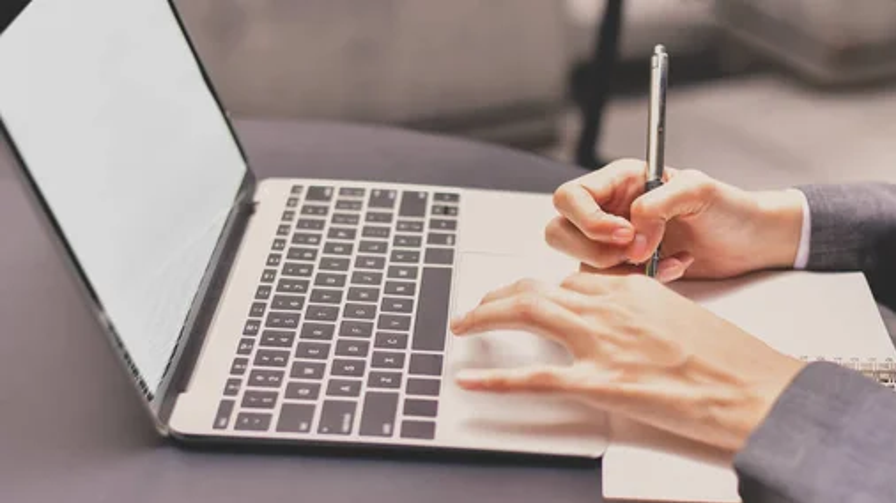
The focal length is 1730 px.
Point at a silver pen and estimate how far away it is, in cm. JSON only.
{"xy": [656, 135], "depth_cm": 108.5}
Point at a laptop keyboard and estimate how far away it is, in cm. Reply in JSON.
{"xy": [347, 317], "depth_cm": 106.8}
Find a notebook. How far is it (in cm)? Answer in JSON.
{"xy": [783, 328], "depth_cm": 109.0}
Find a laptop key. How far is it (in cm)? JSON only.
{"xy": [432, 310], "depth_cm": 108.3}
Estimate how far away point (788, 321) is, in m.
1.10
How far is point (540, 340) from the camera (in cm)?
105.6
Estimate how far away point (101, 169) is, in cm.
99.7
